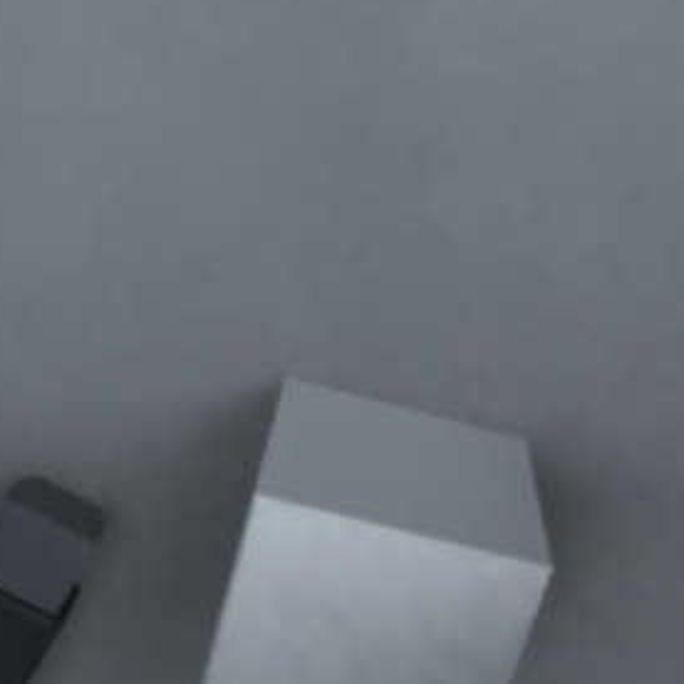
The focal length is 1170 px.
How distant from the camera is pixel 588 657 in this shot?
0.17 meters

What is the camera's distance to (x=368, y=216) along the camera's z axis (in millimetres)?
144

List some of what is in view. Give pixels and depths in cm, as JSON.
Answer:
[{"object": "cube", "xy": [375, 598], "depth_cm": 12.5}]

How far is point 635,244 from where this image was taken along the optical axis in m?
0.14

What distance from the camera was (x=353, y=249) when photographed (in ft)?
0.48

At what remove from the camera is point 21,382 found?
0.15m

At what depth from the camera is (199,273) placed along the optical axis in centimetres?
14.8

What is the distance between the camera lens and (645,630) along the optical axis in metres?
0.16
